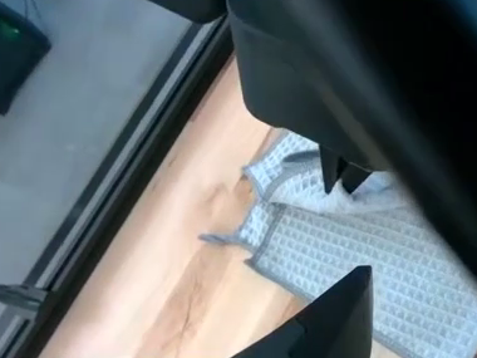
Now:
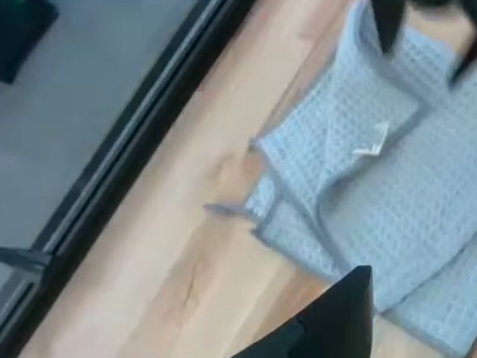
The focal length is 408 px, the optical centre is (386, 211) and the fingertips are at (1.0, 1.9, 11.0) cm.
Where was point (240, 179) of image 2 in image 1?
[233, 208]
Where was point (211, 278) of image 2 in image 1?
[207, 308]
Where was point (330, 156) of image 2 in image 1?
[320, 183]
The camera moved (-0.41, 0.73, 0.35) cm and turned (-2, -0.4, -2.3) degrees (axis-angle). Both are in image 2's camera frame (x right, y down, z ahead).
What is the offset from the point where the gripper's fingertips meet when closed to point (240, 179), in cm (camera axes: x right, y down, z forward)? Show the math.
In image 1: (233, 208)
Lens distortion: small
Without the rotation = (233, 208) rotated by (2, 0.4, 2.3) degrees = (237, 188)
Shift in y = 188 - 179 = 9 px, too small to triangulate
Depth ~ 34.0 cm
Right of the camera = (x - centre x) * depth / focal length = (240 - 386) * 34.0 / 408 = -12.2 cm
Down from the camera = (y - centre y) * depth / focal length = (179 - 211) * 34.0 / 408 = -2.7 cm
Offset = (right, down, depth) - fingertips = (-12.2, -2.7, 34.0) - (1.0, 1.9, 11.0) = (-13.2, -4.6, 23.0) cm
Between the fingers? no
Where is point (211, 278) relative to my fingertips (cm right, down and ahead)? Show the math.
In image 1: (207, 308)
Lens distortion: small
Without the rotation = (207, 308) rotated by (2, 0.4, 2.3) degrees = (208, 286)
Shift in y = 286 - 278 = 8 px, too small to triangulate
Depth ~ 32.0 cm
Right of the camera = (x - centre x) * depth / focal length = (211 - 386) * 32.0 / 408 = -13.7 cm
Down from the camera = (y - centre y) * depth / focal length = (278 - 211) * 32.0 / 408 = 5.3 cm
Offset = (right, down, depth) - fingertips = (-13.7, 5.3, 32.0) - (1.0, 1.9, 11.0) = (-14.7, 3.4, 21.0) cm
Between the fingers? no
